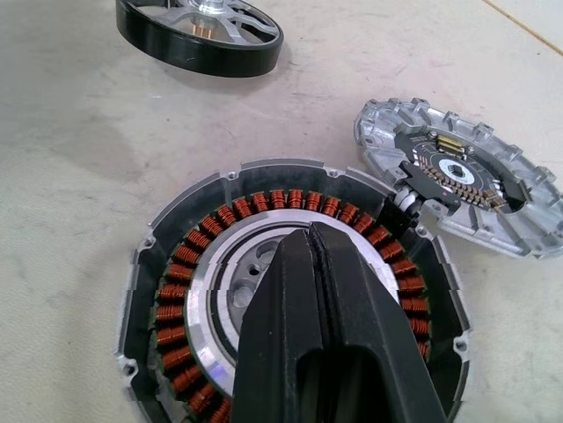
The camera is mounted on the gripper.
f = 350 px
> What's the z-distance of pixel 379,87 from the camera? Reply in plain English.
Close to 19.6 centimeters.
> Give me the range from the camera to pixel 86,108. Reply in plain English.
Pixel 86,108 sits about 16.6 centimeters away.
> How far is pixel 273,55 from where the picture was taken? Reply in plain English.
It's 18.7 centimeters away.
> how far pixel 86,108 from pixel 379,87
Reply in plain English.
About 15.4 centimeters apart.
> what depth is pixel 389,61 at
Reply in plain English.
Depth: 21.3 centimeters.
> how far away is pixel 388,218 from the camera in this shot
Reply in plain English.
I'd say 11.8 centimeters.
